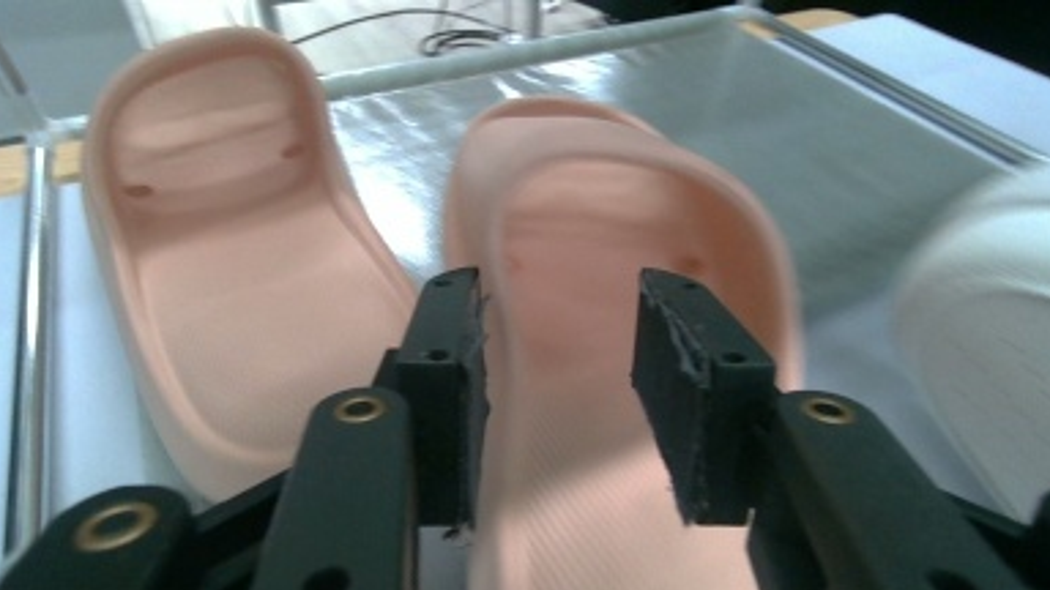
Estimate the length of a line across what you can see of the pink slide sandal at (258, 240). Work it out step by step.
Real size ≈ 8.6 cm
Opposite edges: (115, 308), (353, 197)
Size in the image = √((353 − 115)² + (308 − 197)²) = 263 px
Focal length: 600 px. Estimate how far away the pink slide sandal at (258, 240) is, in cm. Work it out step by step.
Distance = focal length × real size / size in the image = 600 × 8.6 / 263 = 19.6 cm
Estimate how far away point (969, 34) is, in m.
0.617
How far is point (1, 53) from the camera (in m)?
0.273
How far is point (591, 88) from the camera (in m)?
0.361
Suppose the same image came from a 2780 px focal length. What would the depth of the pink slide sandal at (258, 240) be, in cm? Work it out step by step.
Distance = focal length × real size / size in the image = 2780 × 8.6 / 263 = 90.9 cm
